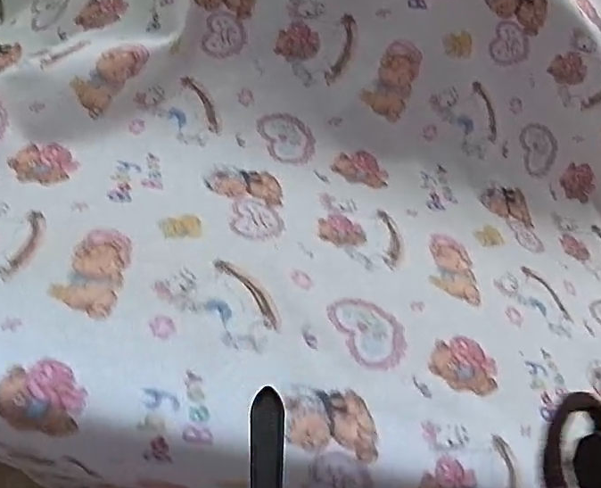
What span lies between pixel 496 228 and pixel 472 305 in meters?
0.075

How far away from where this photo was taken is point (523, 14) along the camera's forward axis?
285mm

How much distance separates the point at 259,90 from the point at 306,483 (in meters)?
0.216

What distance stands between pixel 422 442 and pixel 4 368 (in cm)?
14.9

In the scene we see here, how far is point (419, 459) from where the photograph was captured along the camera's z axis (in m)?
0.178

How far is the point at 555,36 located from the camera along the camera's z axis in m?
0.289

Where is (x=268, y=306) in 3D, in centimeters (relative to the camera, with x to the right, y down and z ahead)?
(-1.2, 2.4, 21.3)

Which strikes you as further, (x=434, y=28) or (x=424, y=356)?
(x=434, y=28)

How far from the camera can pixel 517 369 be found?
0.227 m

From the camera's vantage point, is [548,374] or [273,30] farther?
[273,30]

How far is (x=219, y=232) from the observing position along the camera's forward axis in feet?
0.777

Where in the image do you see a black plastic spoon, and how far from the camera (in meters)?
(266, 442), 0.123 meters

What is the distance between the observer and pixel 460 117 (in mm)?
313

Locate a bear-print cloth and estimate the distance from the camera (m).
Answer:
[305,146], 0.305 m

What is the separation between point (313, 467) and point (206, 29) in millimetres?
242

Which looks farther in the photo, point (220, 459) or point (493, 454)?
point (493, 454)

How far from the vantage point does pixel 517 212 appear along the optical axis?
1.078 ft

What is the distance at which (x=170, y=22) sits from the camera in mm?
278

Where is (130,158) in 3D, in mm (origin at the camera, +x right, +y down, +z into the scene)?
(-82, -45, 262)
